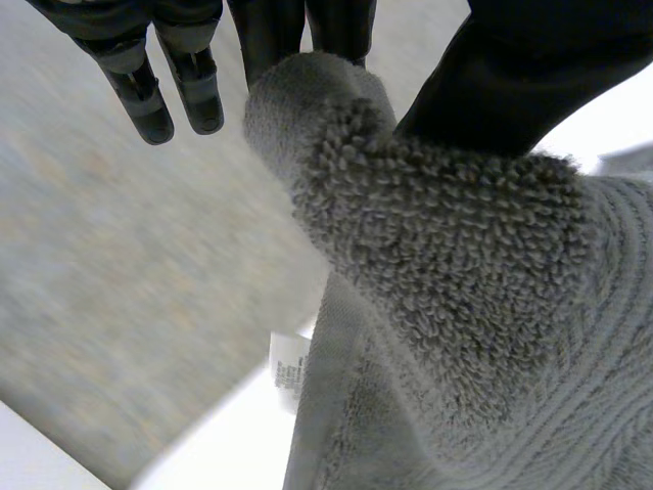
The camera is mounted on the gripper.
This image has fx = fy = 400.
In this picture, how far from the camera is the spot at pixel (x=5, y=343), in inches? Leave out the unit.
22.6

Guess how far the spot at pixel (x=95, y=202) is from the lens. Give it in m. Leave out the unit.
0.589

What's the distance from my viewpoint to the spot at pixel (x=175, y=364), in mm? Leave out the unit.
645

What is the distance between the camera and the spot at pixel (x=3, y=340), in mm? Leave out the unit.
572

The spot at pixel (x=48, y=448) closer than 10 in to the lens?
no

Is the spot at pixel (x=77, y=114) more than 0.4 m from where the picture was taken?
yes

